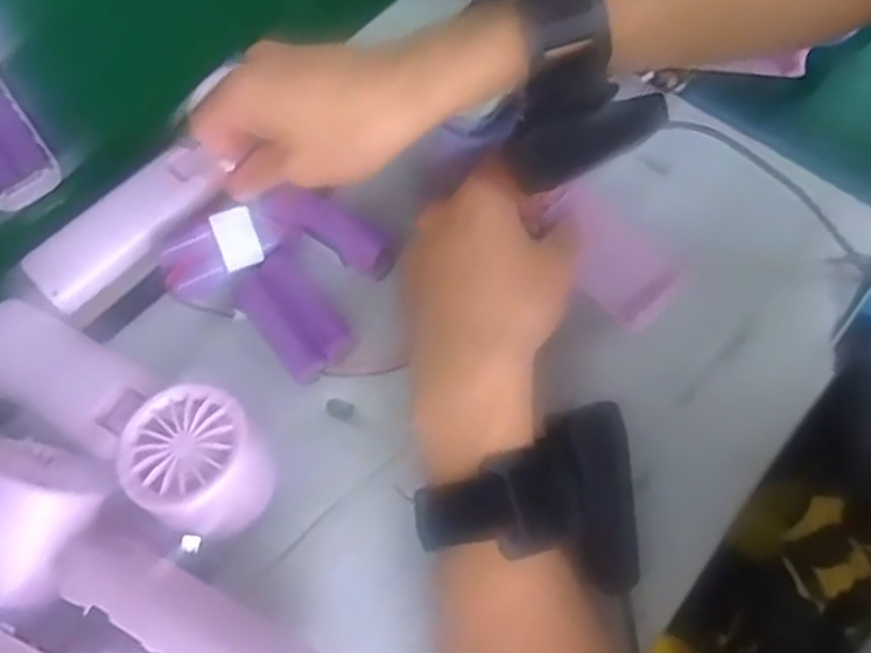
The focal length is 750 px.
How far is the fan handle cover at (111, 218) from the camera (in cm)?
39.3
